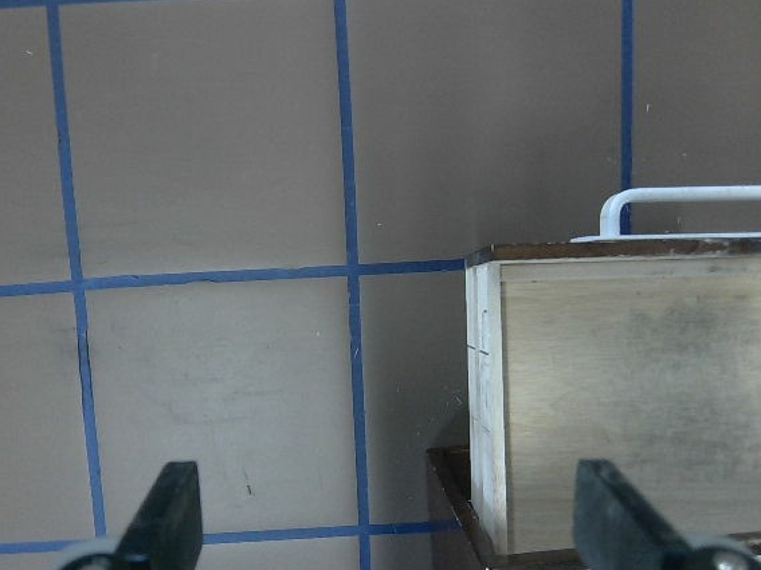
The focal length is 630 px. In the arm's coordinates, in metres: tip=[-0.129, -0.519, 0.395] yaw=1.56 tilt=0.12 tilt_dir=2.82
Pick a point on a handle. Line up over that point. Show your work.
Handle: at (736, 195)
Where the gripper would land: (350, 316)
Offset right in the picture ≈ 0.243 m
Offset up in the picture ≈ 0.088 m
Picture right, in the arm's axes = (cos(yaw), sin(yaw)) = (cos(1.56), sin(1.56)) = (0.011, 1.000)
Picture up, in the arm's axes = (-sin(yaw), cos(yaw)) = (-1.000, 0.011)
Move = offset right * picture right + offset up * picture up = 0.243 * (0.011, 1.000) + 0.088 * (-1.000, 0.011) = (-0.085, 0.244) m
New position = tip + move = (-0.129, -0.519) + (-0.085, 0.244) = (-0.214, -0.275) m
Distance to move = sqrt((-0.085)^2 + 0.244^2) = 0.258 m
Already lined up (within 0.02 m)? 0.258 >= 0.02, so no
